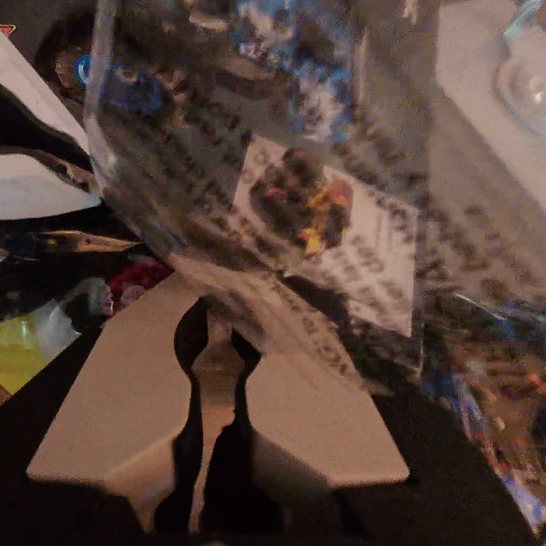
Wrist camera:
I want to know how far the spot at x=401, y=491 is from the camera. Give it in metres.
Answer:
Roughly 0.064 metres from the viewpoint.
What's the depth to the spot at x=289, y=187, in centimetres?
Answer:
Roughly 13.7 centimetres from the viewpoint.
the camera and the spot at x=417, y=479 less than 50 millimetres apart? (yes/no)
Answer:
No.
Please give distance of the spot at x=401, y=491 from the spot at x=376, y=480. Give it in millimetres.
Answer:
approx 4 millimetres
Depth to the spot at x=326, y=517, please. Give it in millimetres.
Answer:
58 millimetres, roughly.
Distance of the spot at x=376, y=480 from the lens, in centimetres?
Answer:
The depth is 6.5 centimetres.
